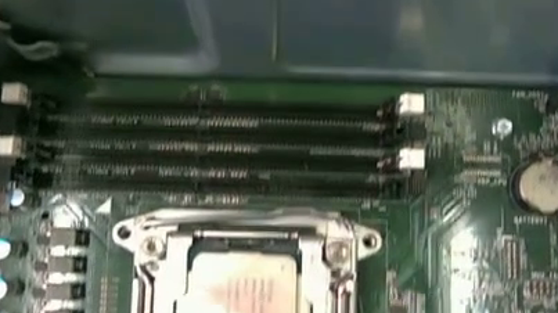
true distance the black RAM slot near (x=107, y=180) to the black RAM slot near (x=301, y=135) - 78 mm
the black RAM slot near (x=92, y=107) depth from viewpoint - 217 mm
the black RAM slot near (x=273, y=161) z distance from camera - 214 mm
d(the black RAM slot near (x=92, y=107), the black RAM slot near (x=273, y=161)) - 75 mm
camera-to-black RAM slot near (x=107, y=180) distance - 214 mm
